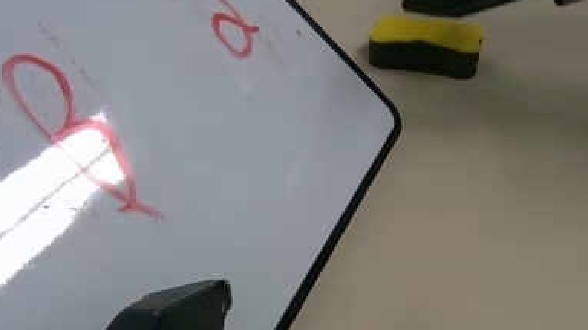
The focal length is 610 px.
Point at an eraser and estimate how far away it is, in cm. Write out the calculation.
Pixel: (424, 45)
Endpoints: (370, 38), (479, 53)
Apparent size = sqrt((479 - 370)^2 + (53 - 38)^2) = 110 px
True size ≈ 6.4 cm
Depth = focal length * true size / apparent size = 610 * 6.4 / 110 = 35.5 cm
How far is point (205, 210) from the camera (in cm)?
21.2
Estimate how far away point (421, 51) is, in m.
0.349
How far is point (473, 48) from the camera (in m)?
0.347
